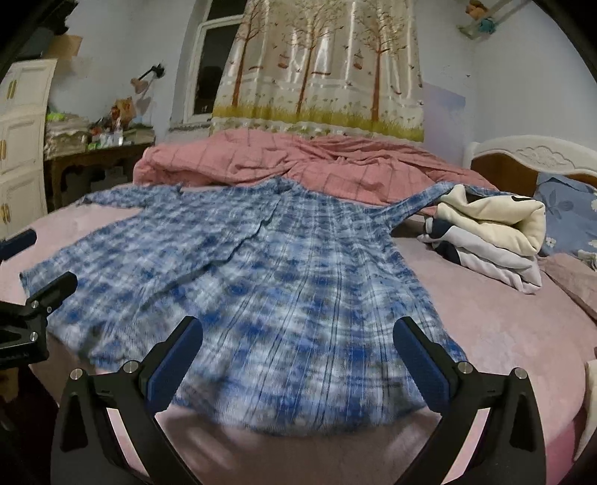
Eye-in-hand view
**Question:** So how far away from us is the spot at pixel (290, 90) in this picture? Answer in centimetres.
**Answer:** approx. 121.9cm

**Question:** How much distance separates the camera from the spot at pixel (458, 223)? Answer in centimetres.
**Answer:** approx. 37.7cm

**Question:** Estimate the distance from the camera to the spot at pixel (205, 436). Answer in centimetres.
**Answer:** approx. 10.0cm

